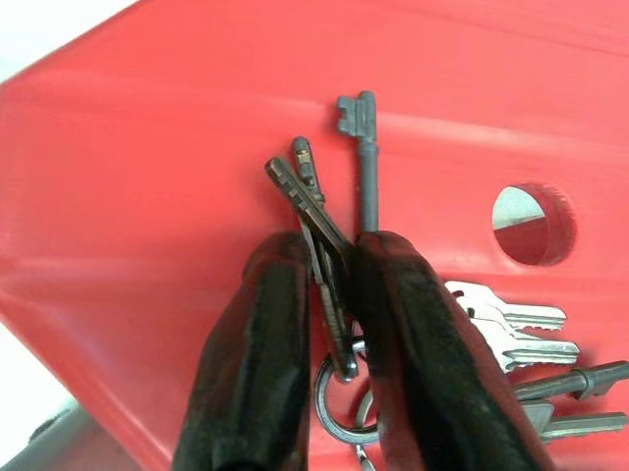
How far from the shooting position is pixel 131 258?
0.098 metres

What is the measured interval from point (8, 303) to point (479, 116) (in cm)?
13.6

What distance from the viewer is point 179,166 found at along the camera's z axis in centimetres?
10.2

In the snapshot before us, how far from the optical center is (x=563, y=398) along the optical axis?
117 millimetres

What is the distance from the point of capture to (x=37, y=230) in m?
0.093

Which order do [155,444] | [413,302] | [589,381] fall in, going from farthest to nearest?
[589,381]
[155,444]
[413,302]

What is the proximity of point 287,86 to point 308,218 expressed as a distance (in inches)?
1.53

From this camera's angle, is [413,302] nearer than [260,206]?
Yes

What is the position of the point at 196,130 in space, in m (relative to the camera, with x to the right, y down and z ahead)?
(-0.031, -0.026, 0.104)

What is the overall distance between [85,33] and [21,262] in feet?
0.190

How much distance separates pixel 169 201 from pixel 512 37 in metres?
0.117

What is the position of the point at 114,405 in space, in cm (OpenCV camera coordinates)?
(-4.7, 4.2, 9.3)

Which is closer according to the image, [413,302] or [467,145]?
[413,302]

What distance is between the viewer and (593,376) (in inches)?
4.47

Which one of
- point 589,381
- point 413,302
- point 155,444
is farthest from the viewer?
point 589,381

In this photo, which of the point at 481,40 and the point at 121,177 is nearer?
the point at 121,177

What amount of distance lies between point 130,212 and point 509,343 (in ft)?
0.360

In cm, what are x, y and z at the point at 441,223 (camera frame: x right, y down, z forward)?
(3.8, -0.2, 11.6)

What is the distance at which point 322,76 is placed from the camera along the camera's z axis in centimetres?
11.1

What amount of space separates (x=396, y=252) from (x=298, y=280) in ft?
0.068

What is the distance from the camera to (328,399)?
10.0 cm

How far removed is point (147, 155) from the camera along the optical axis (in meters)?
0.101

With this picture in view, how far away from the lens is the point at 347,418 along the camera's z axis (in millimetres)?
101
